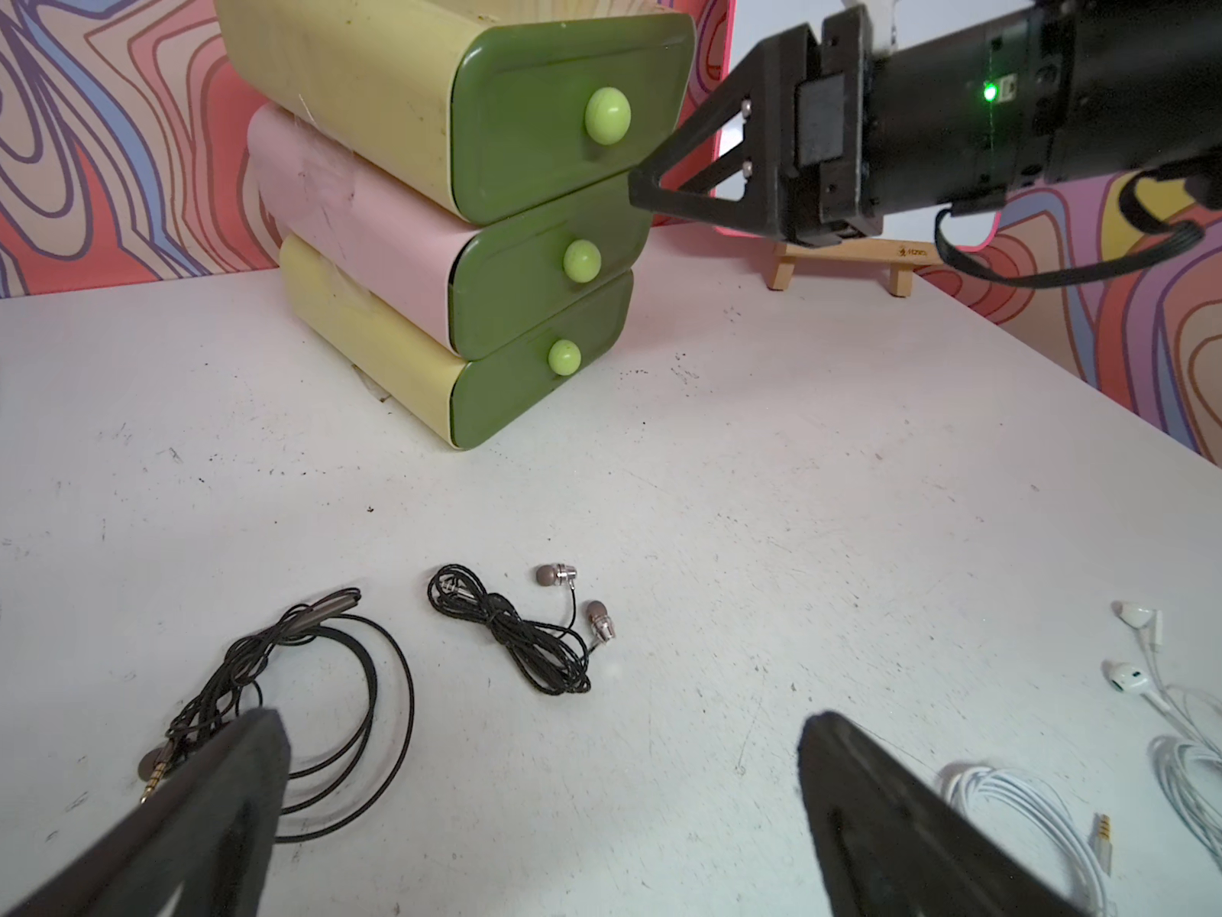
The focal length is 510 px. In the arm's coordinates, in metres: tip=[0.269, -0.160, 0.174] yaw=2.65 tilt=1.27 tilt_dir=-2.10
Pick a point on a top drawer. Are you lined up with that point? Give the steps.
Top drawer: at (499, 106)
Going straight down, the gripper lands at: (507, 890)
Offset right in the picture ~ -0.031 m
Offset up in the picture ~ 0.221 m
Picture right, in the arm's axes = (cos(yaw), sin(yaw)) = (cos(2.65), sin(2.65)) = (-0.882, 0.472)
Picture up, in the arm's axes = (-sin(yaw), cos(yaw)) = (-0.472, -0.882)
Move = offset right * picture right + offset up * picture up = -0.031 * (-0.882, 0.472) + 0.221 * (-0.472, -0.882) = (-0.077, -0.210) m
Target = tip + move = (0.269, -0.160) + (-0.077, -0.210) = (0.192, -0.370) m
Length of the move = sqrt((-0.077)**2 + (-0.210)**2) = 0.224 m
Lined up (within 0.02 m)? 0.224 >= 0.02, so no
